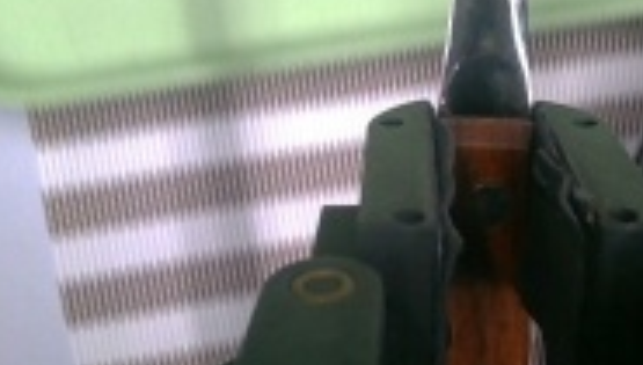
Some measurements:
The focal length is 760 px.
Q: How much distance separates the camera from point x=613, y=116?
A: 19.6 centimeters
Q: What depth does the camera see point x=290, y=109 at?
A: 19.4 centimeters
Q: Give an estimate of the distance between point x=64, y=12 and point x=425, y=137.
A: 12.8 centimeters
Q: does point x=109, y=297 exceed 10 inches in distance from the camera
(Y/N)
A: N
